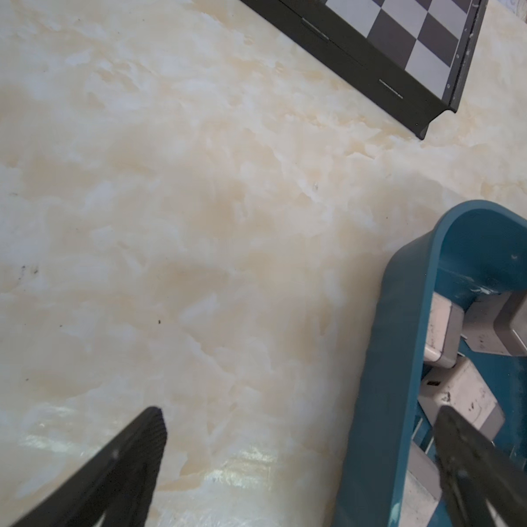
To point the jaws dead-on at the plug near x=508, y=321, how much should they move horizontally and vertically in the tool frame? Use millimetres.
It's 133 millimetres to the right and 32 millimetres down.
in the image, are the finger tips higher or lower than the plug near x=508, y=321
In the image, the finger tips appear lower than the plug near x=508, y=321.
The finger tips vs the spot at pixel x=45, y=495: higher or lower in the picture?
The finger tips are higher in the picture.
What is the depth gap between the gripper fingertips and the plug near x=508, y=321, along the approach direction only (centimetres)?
Looks like 9.0 centimetres.
